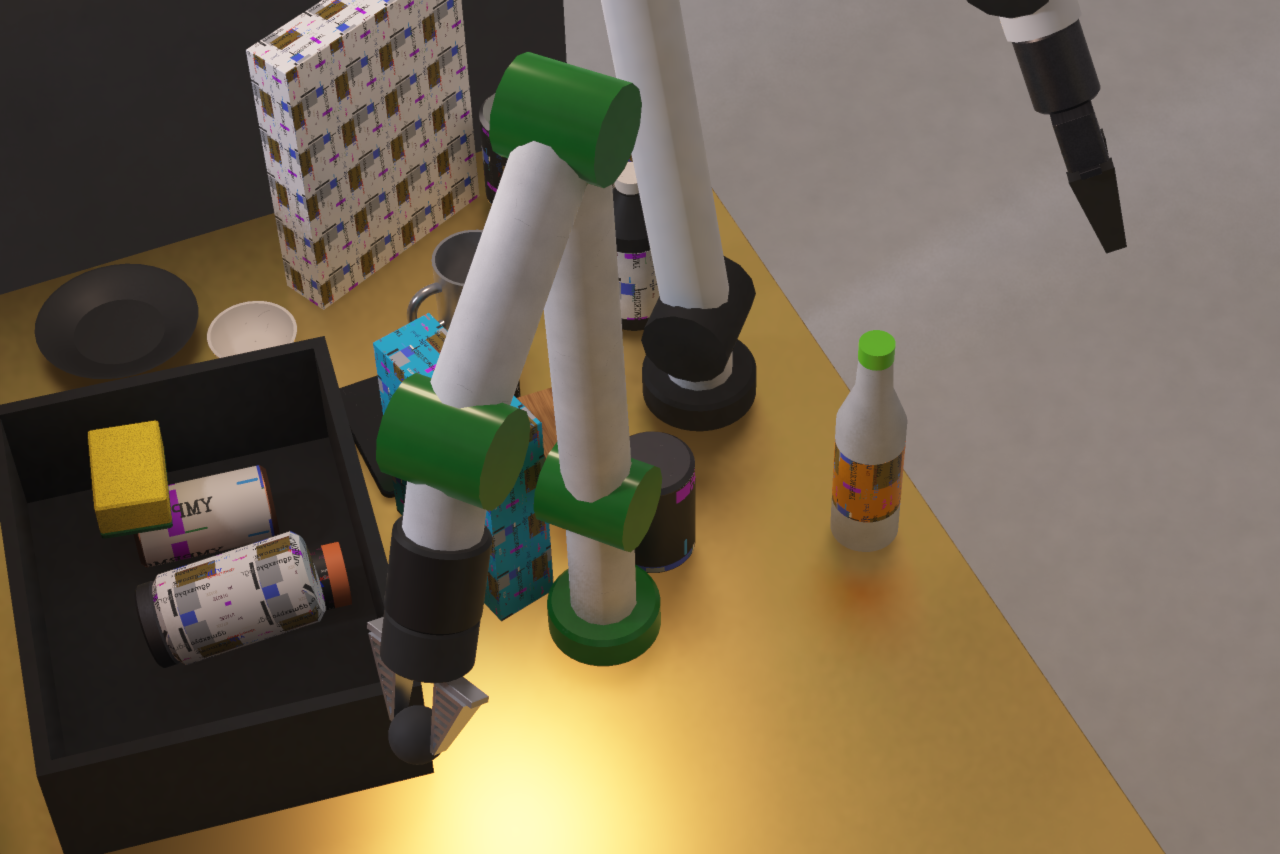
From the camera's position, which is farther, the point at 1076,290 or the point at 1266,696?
the point at 1076,290

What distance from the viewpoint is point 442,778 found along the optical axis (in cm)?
202.6

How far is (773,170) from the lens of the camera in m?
3.75

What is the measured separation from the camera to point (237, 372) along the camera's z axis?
2188mm

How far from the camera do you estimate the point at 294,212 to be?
2319 mm

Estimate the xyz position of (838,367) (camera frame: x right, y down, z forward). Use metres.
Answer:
(0.277, -0.083, 3.472)

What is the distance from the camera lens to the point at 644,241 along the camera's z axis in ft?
7.49

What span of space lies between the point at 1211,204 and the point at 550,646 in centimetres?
188.9

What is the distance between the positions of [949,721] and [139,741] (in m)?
0.66

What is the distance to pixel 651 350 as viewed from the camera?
2.23 metres

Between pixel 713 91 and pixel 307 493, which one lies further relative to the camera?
pixel 713 91

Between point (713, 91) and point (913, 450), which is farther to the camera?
point (713, 91)

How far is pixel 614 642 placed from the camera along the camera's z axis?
2.08 metres

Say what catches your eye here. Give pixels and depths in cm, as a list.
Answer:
- can (212, 517): 214.3 cm
- box (363, 134): 230.6 cm

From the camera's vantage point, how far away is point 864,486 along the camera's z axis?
2114 mm

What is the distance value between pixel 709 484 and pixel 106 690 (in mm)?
558

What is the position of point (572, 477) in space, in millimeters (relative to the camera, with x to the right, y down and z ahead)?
(-53, 40, 1953)

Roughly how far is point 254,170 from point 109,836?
1.04 metres
